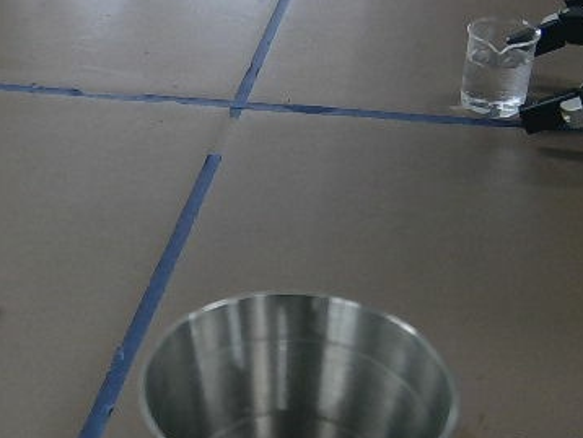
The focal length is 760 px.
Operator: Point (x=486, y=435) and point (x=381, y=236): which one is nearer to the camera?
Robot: point (x=486, y=435)
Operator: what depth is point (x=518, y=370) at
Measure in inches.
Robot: 14.8
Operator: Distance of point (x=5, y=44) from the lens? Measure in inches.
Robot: 26.6
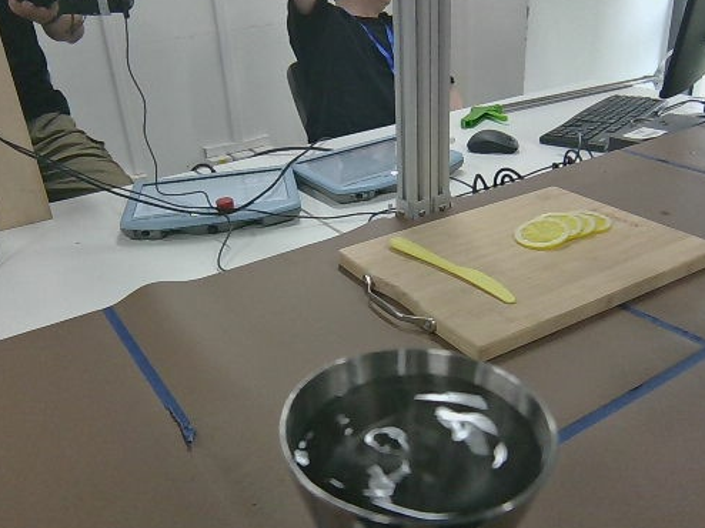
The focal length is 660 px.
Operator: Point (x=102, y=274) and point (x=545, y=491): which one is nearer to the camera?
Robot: point (x=545, y=491)
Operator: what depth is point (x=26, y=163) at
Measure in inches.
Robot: 45.0
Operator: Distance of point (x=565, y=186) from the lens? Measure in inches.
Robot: 35.9
